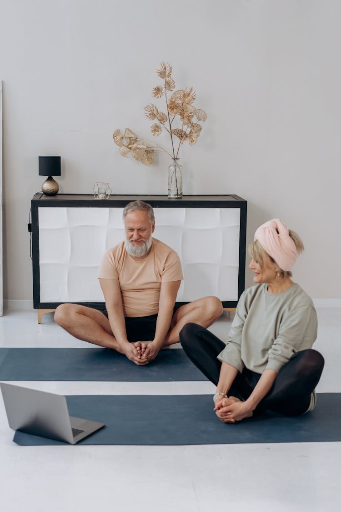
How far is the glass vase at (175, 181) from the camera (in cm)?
461.7
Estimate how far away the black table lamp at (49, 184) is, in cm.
447.3
